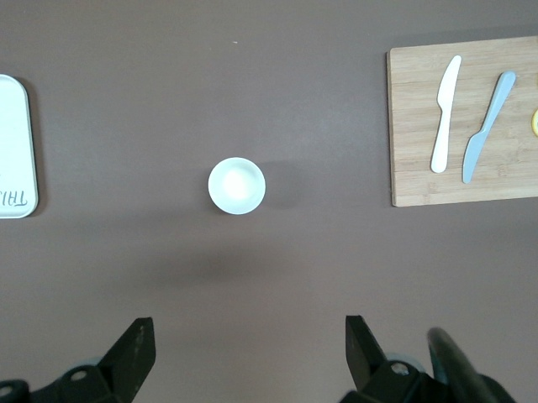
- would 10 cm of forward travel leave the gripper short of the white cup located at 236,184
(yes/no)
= Yes
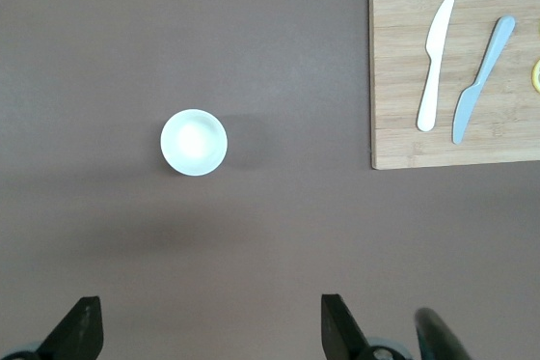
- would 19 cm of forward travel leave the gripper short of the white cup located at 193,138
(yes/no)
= Yes
